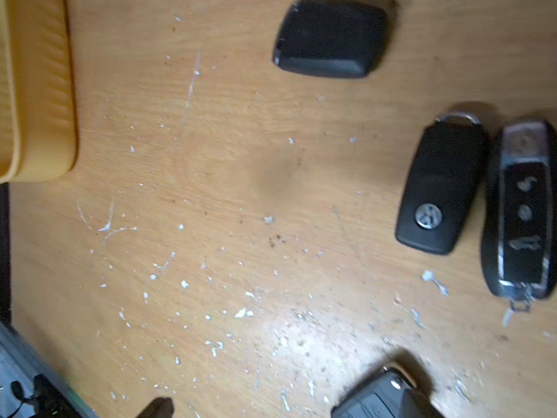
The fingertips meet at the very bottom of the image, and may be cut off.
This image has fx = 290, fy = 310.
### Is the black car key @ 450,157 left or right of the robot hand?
right

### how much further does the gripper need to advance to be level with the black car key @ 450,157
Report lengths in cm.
9 cm

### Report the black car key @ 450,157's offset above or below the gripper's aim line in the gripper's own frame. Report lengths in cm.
6 cm up

